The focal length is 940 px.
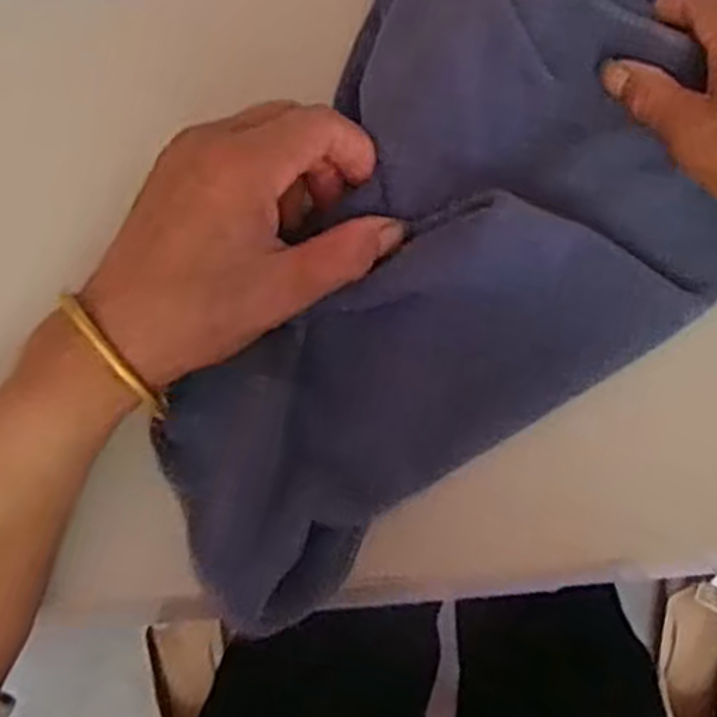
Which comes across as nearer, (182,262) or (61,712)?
(182,262)

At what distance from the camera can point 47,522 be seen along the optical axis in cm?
33.4

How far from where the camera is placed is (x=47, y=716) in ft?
3.512

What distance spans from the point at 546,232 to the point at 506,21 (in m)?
0.094

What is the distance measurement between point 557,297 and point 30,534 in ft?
0.688

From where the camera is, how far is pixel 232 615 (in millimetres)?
322

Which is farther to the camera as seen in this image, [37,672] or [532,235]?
[37,672]

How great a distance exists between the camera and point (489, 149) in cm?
37.5

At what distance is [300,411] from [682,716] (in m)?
0.823

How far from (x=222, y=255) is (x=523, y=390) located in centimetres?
13.1

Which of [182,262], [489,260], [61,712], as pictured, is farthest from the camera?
[61,712]

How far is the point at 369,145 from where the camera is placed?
0.360m

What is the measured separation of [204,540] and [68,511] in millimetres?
50

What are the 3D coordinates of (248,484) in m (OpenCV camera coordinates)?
(-0.037, 0.042, 0.329)

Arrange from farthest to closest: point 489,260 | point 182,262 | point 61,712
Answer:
point 61,712 > point 489,260 > point 182,262

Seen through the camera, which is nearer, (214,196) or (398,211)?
(214,196)

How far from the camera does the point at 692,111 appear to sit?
0.352 m

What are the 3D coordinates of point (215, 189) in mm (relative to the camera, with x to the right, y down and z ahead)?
(-48, -58, 319)

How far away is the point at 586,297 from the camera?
14.51 inches

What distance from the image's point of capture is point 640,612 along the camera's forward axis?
41.05 inches

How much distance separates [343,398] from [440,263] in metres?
0.063

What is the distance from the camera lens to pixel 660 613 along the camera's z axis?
1.036 m

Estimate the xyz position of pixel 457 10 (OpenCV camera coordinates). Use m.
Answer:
(0.042, -0.147, 0.384)
